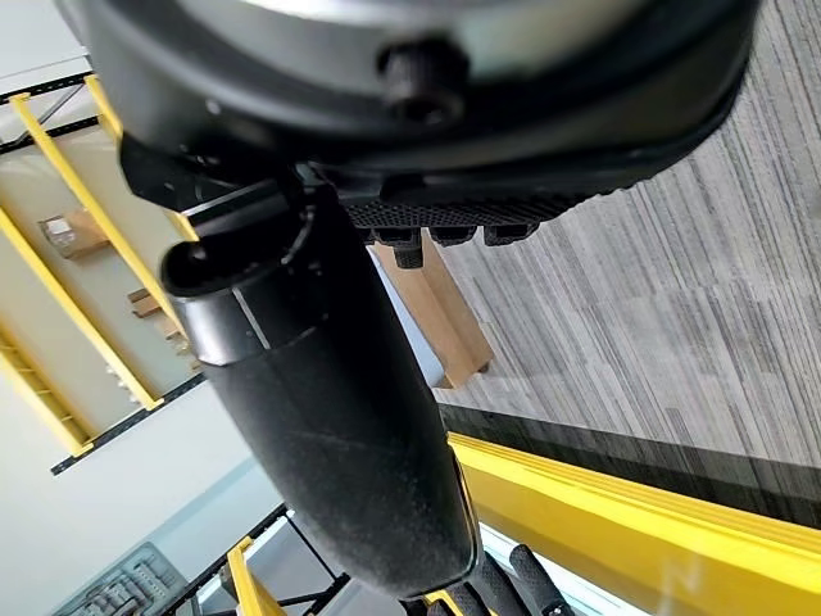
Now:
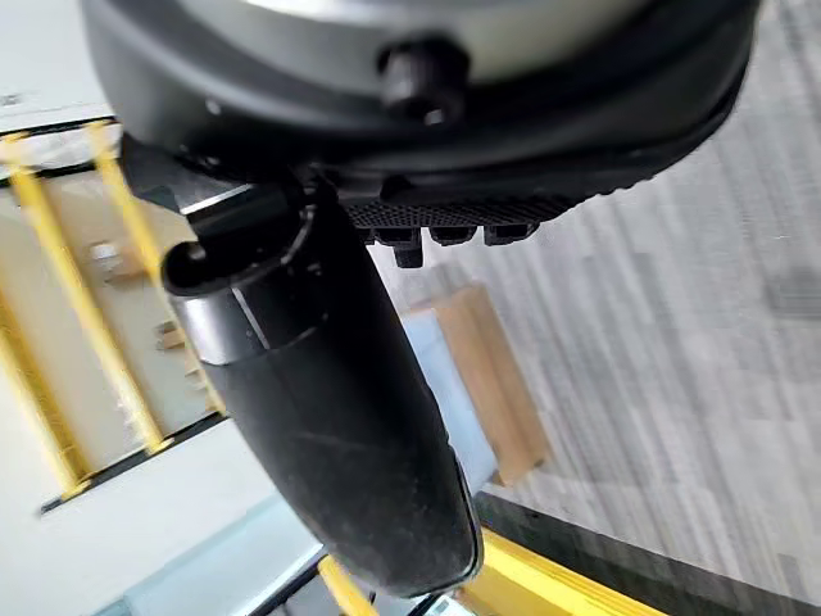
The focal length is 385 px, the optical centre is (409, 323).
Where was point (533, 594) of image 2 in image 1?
[486, 475]
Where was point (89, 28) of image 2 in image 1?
on the gripper
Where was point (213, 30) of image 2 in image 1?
on the gripper
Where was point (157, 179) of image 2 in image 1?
on the gripper
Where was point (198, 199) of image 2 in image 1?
on the gripper
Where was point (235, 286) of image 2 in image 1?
on the gripper
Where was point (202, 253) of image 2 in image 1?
on the gripper
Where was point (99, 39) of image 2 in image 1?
on the gripper
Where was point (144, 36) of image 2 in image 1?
on the gripper
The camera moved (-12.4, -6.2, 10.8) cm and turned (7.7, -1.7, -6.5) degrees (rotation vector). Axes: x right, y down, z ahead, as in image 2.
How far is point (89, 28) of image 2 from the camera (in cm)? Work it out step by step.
Same point in image 1: it moves with the camera, so can't triangulate
Depth ≈ 4.6 cm
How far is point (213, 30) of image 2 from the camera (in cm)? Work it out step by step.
Same point in image 1: it moves with the camera, so can't triangulate
Depth ≈ 4.4 cm
